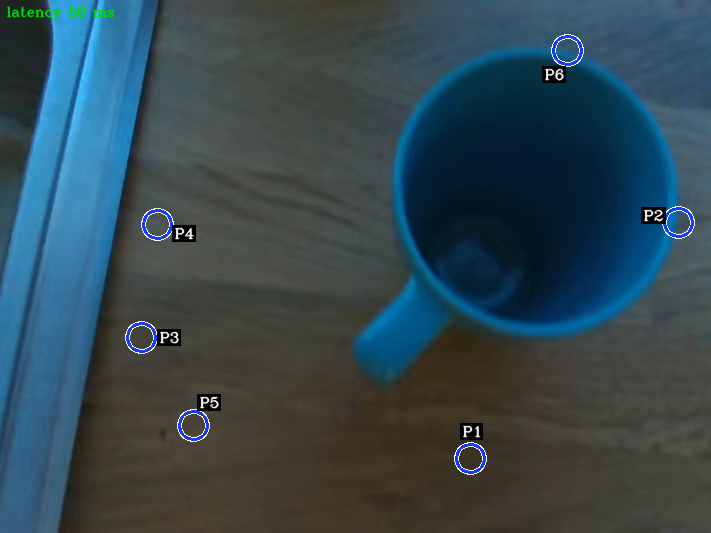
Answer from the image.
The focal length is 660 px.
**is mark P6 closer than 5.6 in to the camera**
Nope.

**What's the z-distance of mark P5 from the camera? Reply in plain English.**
It's about 10.7 in away.

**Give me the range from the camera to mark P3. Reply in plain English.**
Mark P3 sits about 10.9 in away.

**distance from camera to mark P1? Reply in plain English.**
10.8 in.

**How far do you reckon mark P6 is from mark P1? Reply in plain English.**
That's roughly 7.6 in.

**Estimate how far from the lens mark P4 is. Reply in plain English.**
11.3 in.

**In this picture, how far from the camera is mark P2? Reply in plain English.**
11.9 in, roughly.

